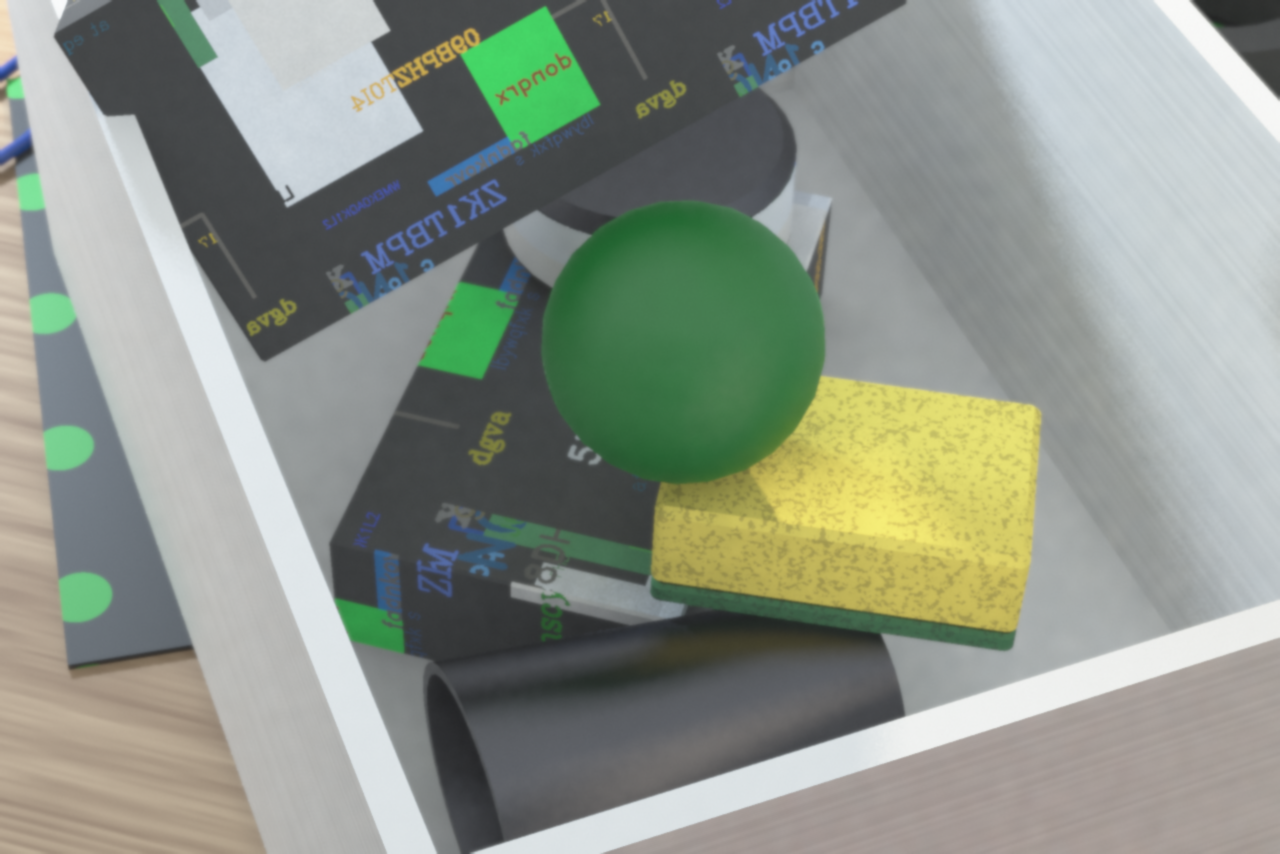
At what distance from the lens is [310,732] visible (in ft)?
1.64

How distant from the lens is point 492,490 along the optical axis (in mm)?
673

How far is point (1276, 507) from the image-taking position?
2.057 feet

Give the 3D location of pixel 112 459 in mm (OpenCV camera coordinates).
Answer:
(-154, 9, 737)

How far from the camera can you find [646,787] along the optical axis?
59.1cm

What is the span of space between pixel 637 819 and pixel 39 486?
1.104ft

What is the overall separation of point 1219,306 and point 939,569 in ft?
0.33

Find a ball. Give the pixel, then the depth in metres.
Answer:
[683, 342], 0.562 metres

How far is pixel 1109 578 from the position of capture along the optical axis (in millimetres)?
711

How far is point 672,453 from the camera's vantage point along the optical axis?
575 mm

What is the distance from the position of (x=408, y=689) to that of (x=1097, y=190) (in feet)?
0.74

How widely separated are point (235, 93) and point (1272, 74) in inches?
14.99

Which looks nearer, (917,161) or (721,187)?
(721,187)

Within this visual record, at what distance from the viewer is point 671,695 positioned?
1.962 feet

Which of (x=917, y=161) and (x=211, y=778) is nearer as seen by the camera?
(x=211, y=778)

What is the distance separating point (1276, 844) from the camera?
0.54 metres

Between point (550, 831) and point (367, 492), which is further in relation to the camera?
point (367, 492)

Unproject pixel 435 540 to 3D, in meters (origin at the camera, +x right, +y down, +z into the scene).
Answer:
(-0.053, 0.030, 0.660)
